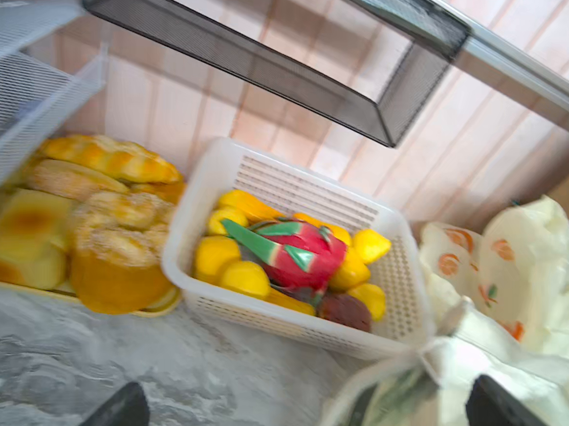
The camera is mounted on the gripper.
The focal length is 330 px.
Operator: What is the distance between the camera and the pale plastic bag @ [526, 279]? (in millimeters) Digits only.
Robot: 420
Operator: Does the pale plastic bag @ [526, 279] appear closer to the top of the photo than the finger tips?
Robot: yes
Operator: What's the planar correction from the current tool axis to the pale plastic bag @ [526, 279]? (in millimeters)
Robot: right 286, down 176
